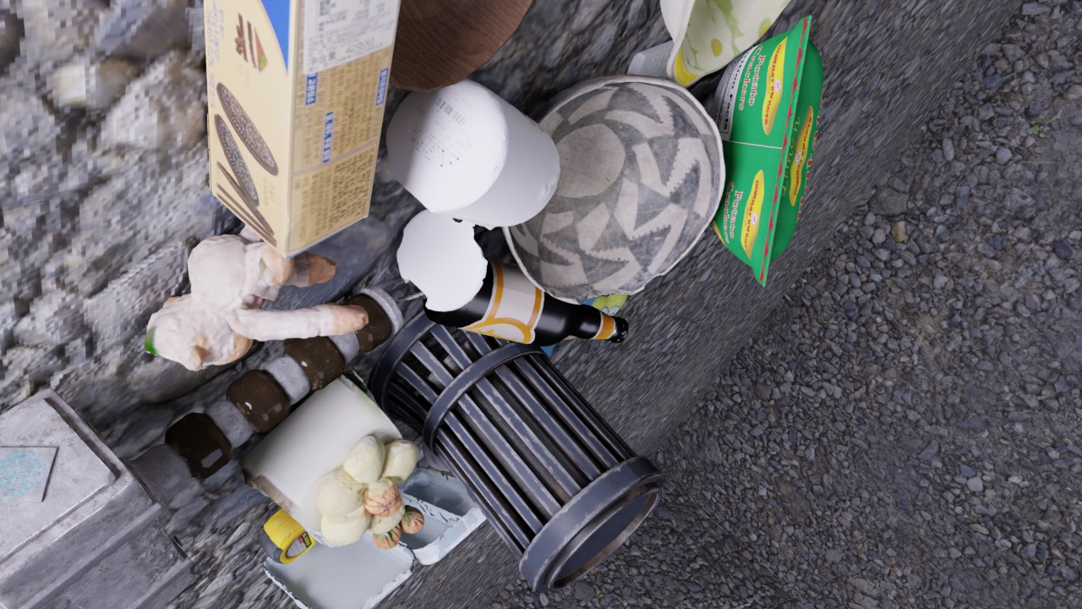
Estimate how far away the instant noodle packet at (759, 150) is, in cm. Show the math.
Endpoints: (804, 17), (761, 285)
Real size ~ 24.1 cm
Size in pixels = sqrt((804 - 761)**2 + (285 - 17)**2) = 271 px
Focal length ~ 780 px
Distance = focal length * real size / size in pixels = 780 * 24.1 / 271 = 69.4 cm
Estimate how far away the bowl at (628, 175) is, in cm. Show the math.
Endpoints: (614, 76), (614, 294)
Real size ~ 16.7 cm
Size in pixels = 294 - 76 = 218 px
Distance = focal length * real size / size in pixels = 780 * 16.7 / 218 = 59.8 cm
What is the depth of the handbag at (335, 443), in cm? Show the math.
Endpoints: (374, 399), (280, 507)
Real size ~ 11.7 cm
Size in pixels = sqrt((374 - 280)**2 + (507 - 399)**2) = 143 px
Distance = focal length * real size / size in pixels = 780 * 11.7 / 143 = 63.8 cm
